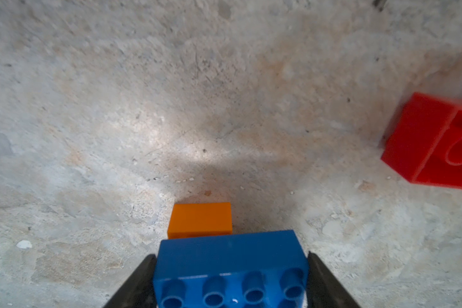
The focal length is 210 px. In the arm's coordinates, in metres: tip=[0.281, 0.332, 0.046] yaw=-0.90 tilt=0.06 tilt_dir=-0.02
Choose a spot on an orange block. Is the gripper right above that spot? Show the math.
Orange block: pixel (200, 220)
Going straight down, the gripper lands at: (229, 263)
Gap right in the image ≈ -0.014 m
Gap up in the image ≈ 0.007 m
Image right, in the arm's axes = (cos(yaw), sin(yaw)) = (cos(-0.90), sin(-0.90)) = (0.622, -0.783)
Image up, in the arm's axes = (-sin(yaw), cos(yaw)) = (0.783, 0.622)
Move = gap right × image right + gap up × image up = -0.014 × (0.622, -0.783) + 0.007 × (0.783, 0.622) = (-0.003, 0.015) m
Goal = tip + move = (0.281, 0.332) + (-0.003, 0.015) = (0.278, 0.347) m
Distance to move = √((-0.003)² + 0.015²) = 0.015 m
Lined up (within 0.02 m)? 0.015 < 0.02, so yes
